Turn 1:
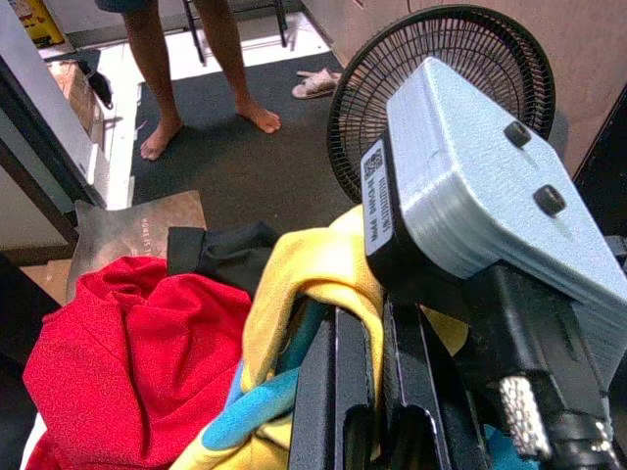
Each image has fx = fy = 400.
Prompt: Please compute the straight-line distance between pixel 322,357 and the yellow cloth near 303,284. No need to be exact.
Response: Roughly 0.02 m.

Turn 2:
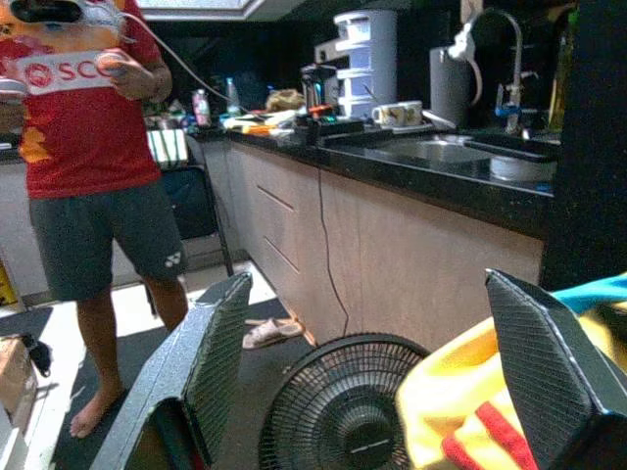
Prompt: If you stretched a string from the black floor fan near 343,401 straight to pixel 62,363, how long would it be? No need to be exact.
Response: Somewhere around 1.24 m.

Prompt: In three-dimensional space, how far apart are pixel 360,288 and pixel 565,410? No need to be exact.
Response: They're about 0.93 m apart.

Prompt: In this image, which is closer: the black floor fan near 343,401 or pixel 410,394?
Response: Pixel 410,394 is closest.

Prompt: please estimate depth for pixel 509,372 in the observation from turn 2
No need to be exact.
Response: 0.09 m from the camera.

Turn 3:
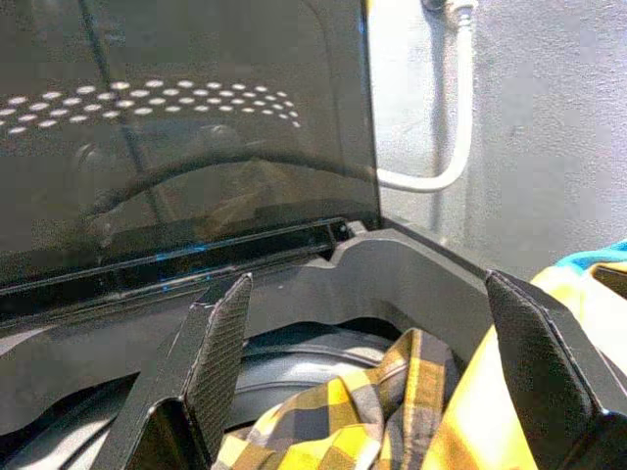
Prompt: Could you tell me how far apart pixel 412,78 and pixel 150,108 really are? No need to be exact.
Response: Roughly 0.48 m.

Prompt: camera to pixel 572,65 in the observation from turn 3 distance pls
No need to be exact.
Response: Roughly 0.56 m.

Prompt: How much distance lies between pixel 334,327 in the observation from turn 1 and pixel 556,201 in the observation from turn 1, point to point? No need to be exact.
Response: Approximately 0.05 m.

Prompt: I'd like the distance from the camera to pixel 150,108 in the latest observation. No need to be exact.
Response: I'd estimate 0.32 m.

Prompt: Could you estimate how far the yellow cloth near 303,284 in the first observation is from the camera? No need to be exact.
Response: Around 0.09 m.

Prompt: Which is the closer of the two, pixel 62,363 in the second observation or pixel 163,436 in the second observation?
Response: The nearer one is pixel 163,436 in the second observation.

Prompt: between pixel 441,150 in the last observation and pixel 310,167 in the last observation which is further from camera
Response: That would be pixel 441,150 in the last observation.

